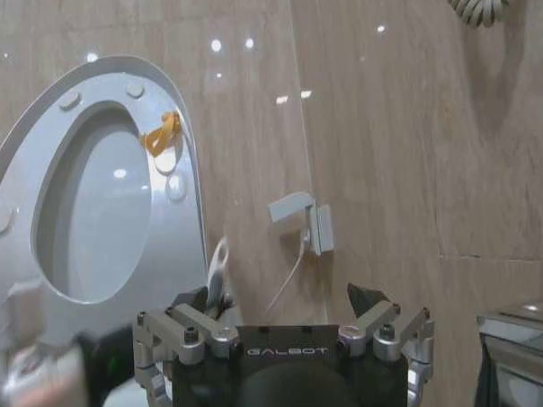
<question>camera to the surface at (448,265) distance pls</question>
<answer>~308 millimeters</answer>
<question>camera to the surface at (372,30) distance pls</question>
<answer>~437 millimeters</answer>
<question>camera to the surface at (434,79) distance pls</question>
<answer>~311 millimeters</answer>
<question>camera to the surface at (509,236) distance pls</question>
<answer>~235 millimeters</answer>
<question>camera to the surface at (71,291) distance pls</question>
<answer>~530 millimeters</answer>
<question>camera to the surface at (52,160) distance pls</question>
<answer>~549 millimeters</answer>
